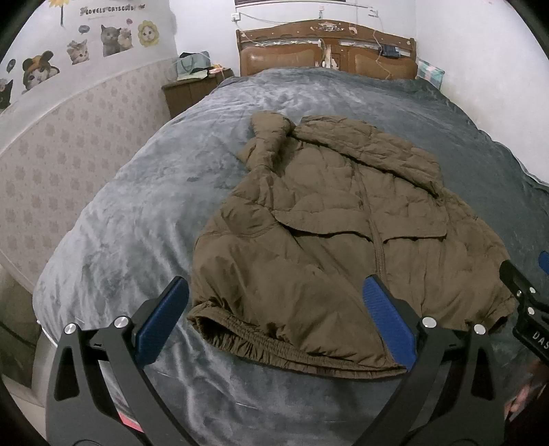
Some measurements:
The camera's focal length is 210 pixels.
Report the depth value at pixel (268,92).
=> approx. 100.8 centimeters
quick q: pixel (158,369) farther from cam than pixel (335,162)?
=> no
Tell me by how much pixel (355,148) is farther from the camera than pixel (155,277).
=> approx. 16.0 centimeters
Pixel (279,326) is how far from the camera?
=> approx. 18.5 centimeters
How far is pixel (279,326) from pixel (335,162)?
=> approx. 33.7 centimeters
What's the as-the-crow-flies distance from pixel (155,277) to pixel (355,148)?
=> approx. 45.7 centimeters
